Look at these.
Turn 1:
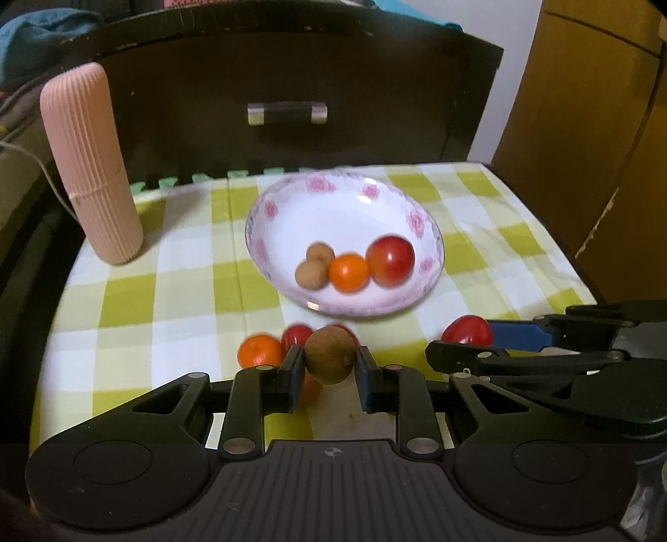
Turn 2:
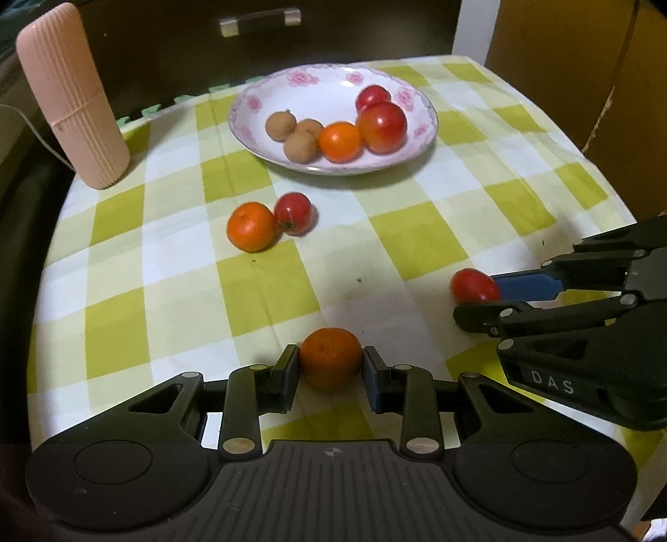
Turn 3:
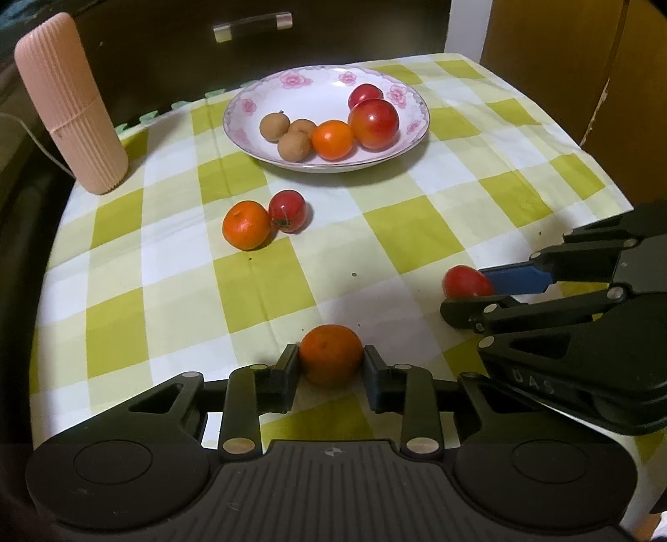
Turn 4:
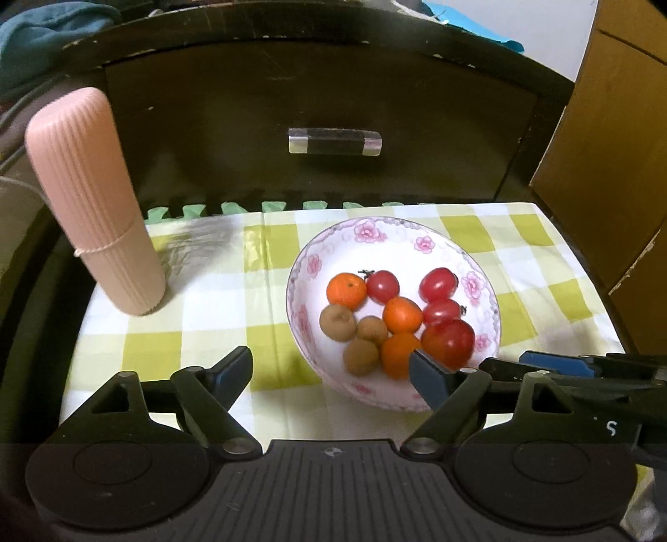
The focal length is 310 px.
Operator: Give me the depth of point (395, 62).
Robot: 22.5 cm
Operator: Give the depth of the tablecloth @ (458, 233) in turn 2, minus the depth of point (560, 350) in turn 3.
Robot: 13.5 cm
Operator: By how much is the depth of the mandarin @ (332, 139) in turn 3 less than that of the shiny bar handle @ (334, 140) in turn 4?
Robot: 5.0 cm
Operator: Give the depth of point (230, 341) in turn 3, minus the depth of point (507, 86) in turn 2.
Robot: -15.2 cm
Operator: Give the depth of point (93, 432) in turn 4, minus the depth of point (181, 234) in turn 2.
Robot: -15.7 cm
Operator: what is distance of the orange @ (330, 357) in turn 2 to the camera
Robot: 14.0 cm
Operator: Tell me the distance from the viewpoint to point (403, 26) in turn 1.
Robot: 25.5 cm
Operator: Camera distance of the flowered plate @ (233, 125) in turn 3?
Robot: 23.4 cm
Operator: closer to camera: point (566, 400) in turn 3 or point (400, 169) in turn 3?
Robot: point (566, 400) in turn 3
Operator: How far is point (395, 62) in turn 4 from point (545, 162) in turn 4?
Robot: 80.6 cm
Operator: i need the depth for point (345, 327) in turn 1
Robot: 23.4 cm
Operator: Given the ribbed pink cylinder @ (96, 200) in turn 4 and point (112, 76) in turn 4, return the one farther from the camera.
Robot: point (112, 76) in turn 4
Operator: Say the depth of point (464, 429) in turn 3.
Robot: 8.0 cm
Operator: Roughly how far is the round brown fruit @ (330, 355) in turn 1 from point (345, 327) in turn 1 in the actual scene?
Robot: 9.2 cm
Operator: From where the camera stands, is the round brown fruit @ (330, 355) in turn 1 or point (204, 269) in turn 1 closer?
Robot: the round brown fruit @ (330, 355) in turn 1
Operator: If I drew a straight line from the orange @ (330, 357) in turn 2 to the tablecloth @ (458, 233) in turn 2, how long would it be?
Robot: 14.0 cm
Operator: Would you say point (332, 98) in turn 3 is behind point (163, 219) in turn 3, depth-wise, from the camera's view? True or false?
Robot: true
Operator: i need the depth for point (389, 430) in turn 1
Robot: 20.2 cm
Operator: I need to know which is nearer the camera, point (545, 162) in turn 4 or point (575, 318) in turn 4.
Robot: point (575, 318) in turn 4
